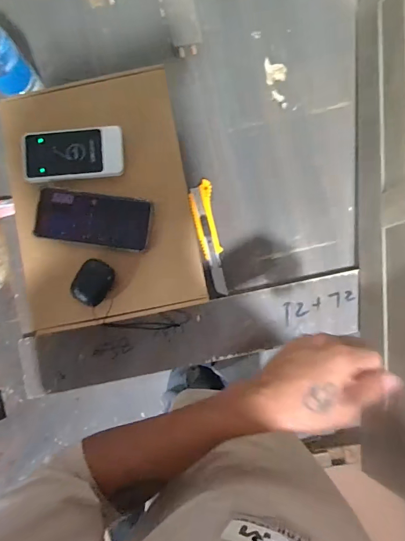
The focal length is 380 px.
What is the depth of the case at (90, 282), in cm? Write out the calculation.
Edge pixels: (106, 263), (80, 302)
Actual size across the line of sight ≈ 6.7 cm
Apparent size = √((106 - 80)² + (302 - 263)²) = 47 px
Depth = focal length · actual size / apparent size = 380 · 6.7 / 47 = 54.2 cm
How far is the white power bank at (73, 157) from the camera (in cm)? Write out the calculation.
Edge pixels: (22, 157), (123, 148)
Actual size across the line of sight ≈ 14.6 cm
Apparent size = √((123 - 22)² + (157 - 148)²) = 101 px
Depth = focal length · actual size / apparent size = 380 · 14.6 / 101 = 54.9 cm
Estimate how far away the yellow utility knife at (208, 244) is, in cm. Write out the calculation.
Edge pixels: (199, 182), (219, 296)
Actual size across the line of sight ≈ 18.9 cm
Apparent size = √((219 - 199)² + (296 - 182)²) = 116 px
Depth = focal length · actual size / apparent size = 380 · 18.9 / 116 = 61.9 cm
